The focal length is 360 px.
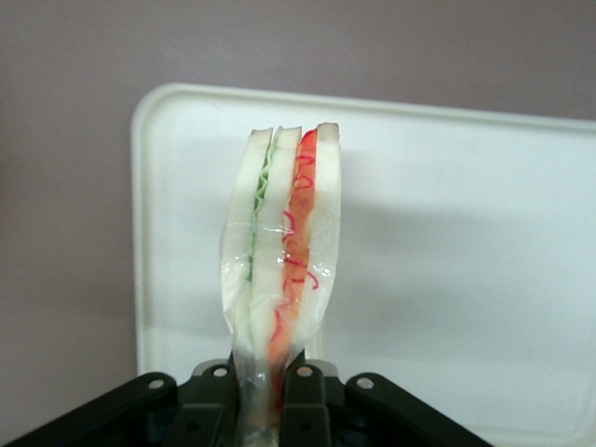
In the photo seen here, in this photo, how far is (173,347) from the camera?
29.0 cm

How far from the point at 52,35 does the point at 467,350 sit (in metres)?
0.378

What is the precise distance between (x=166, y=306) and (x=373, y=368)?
0.568 ft

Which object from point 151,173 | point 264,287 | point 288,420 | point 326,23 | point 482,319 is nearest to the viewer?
point 288,420

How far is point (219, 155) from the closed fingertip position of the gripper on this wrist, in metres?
0.145

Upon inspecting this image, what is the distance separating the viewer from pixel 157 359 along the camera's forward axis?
292 mm

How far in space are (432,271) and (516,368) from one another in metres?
0.112

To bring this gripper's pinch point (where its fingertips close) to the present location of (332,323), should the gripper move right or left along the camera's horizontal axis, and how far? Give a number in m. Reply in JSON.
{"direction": "right", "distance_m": 0.038}

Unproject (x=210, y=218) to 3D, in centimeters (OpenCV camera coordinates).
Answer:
(-6.6, -0.7, 26.5)

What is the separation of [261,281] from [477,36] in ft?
0.730

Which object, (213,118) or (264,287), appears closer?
(264,287)

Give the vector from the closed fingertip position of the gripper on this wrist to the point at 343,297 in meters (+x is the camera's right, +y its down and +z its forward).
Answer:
(0.045, 0.001, 0.115)

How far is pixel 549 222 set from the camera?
0.263 meters

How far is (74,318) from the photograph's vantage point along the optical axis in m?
0.287

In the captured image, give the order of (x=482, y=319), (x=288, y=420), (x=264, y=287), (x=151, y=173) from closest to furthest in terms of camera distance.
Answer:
(x=288, y=420) < (x=264, y=287) < (x=151, y=173) < (x=482, y=319)

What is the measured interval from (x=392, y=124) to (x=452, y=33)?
0.068 metres

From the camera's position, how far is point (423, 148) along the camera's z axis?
0.827 feet

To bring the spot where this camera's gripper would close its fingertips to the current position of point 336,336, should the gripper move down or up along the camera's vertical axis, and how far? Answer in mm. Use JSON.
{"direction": "down", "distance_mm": 33}

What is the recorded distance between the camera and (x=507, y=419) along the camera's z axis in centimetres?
30.3

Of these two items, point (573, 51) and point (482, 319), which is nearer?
point (573, 51)

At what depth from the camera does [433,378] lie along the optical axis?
0.295 m

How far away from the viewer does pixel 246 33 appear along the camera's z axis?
23.7 cm

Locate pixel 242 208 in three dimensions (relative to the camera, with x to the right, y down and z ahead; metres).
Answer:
(-0.023, -0.008, 0.142)

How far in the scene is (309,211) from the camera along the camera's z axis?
138 mm

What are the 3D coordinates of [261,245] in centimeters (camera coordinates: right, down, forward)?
(-1.4, 0.6, 13.2)

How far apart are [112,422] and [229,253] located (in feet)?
0.203

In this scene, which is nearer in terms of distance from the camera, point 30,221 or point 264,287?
point 264,287
